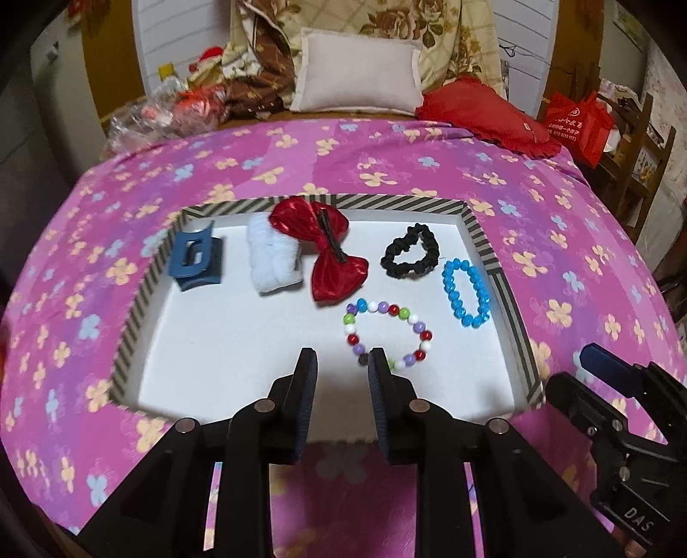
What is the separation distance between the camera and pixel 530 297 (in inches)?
9.22

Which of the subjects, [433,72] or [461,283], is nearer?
[461,283]

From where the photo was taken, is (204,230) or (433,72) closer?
(204,230)

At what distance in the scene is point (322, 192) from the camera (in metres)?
0.332

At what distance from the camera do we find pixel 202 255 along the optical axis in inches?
8.84

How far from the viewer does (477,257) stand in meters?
0.247

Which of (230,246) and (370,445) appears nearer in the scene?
(370,445)

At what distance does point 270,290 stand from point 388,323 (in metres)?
0.104

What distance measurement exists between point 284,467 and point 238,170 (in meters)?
0.411

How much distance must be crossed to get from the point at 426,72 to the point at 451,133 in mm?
477

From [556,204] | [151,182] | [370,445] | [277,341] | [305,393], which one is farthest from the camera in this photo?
[151,182]

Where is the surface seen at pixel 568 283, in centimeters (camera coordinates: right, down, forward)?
(28.5, -0.6, 24.5)

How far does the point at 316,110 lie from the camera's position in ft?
2.152

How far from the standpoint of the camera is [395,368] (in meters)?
0.193

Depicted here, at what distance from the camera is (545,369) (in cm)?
18.6

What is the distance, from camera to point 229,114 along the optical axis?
0.638 m

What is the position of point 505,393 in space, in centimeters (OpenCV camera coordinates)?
(13.4, 8.7, 17.7)

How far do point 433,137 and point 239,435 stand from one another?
0.546 metres

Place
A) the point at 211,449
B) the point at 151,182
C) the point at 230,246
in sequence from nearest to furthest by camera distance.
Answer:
the point at 211,449 → the point at 230,246 → the point at 151,182

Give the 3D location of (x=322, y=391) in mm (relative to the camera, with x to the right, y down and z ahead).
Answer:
(-16, 76, 183)

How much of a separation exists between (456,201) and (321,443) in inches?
10.62

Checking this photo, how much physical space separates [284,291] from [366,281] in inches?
2.95

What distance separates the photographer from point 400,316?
21.7cm
